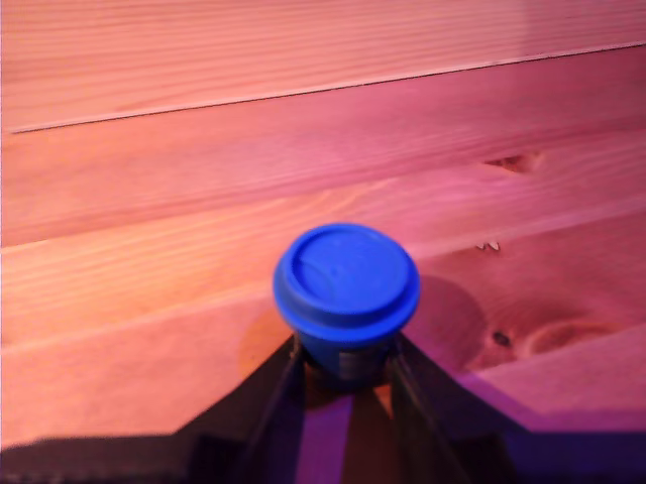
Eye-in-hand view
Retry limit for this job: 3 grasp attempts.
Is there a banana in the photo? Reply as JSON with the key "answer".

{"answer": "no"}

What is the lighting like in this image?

Warm orange and pinkish-purple

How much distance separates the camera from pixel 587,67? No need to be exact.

271 mm

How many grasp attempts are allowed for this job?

3 attempts

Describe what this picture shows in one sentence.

A small blue object with a round, rimmed top sits between the dark fingers of a gripper over a wooden surface lit in orange and pink.

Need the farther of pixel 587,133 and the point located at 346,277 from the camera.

pixel 587,133

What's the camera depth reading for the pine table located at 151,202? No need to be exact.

189 mm

